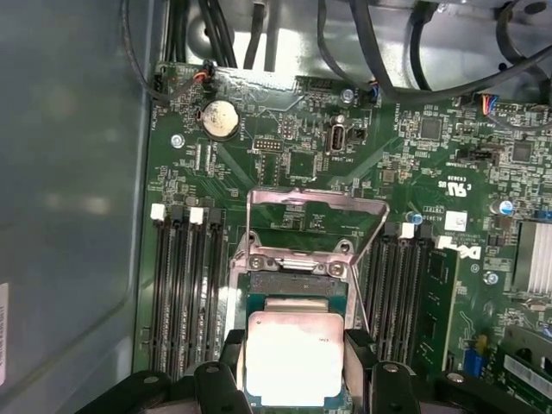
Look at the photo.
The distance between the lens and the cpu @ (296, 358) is 150 mm.
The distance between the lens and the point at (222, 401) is 88 mm.
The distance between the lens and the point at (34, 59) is 101 mm.
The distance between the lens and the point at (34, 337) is 112 mm.
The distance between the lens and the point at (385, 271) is 203 mm.
